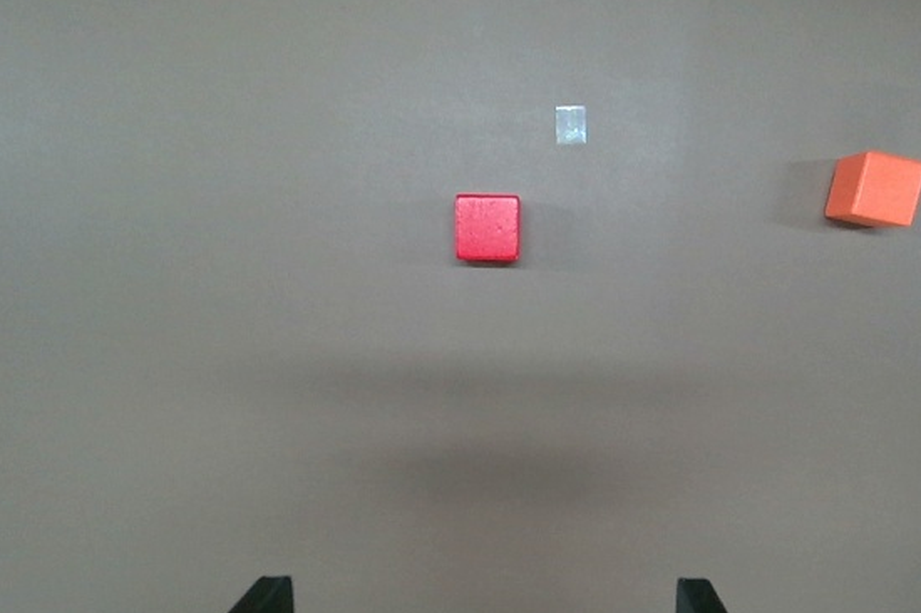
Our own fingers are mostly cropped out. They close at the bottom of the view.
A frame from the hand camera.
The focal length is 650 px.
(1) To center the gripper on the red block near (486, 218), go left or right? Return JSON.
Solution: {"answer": "left"}
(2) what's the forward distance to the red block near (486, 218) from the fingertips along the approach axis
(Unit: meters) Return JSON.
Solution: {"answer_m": 0.337}
